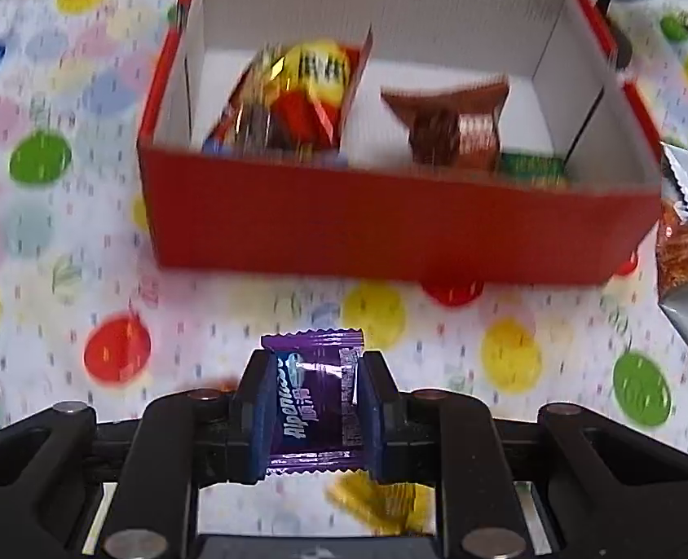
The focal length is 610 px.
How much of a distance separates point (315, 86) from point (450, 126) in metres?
0.083

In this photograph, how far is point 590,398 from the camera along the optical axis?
13.13 inches

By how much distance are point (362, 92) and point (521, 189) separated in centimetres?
20.3

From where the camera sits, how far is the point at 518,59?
1.498ft

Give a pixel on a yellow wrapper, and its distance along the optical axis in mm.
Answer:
(384, 500), 278 mm

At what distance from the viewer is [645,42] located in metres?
0.538

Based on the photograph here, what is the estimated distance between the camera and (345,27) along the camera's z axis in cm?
42.8

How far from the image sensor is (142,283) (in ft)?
1.085

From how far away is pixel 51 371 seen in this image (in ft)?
0.970

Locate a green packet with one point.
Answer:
(532, 168)

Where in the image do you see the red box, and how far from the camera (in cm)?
[388, 231], 30.4 cm

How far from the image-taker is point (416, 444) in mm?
101

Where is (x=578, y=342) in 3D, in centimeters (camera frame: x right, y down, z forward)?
(14.2, 4.0, 35.2)

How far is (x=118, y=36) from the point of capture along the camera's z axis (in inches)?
17.21

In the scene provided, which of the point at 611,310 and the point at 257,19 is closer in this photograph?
the point at 611,310

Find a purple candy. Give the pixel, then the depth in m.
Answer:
[315,411], 0.146 m

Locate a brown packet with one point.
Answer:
(457, 125)

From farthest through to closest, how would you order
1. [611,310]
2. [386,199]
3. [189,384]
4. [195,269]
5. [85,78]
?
[85,78]
[611,310]
[195,269]
[189,384]
[386,199]

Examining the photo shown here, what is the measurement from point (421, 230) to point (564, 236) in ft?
0.265

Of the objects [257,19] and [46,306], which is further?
[257,19]

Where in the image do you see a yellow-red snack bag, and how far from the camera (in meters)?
(298,93), 0.342 meters

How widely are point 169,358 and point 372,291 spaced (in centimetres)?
12.0

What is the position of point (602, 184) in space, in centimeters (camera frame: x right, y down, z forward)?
(16.8, -5.8, 36.7)
